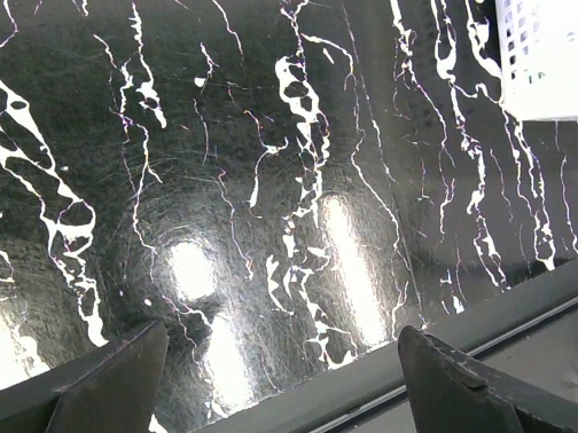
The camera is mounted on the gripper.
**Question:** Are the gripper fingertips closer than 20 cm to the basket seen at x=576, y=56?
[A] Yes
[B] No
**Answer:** B

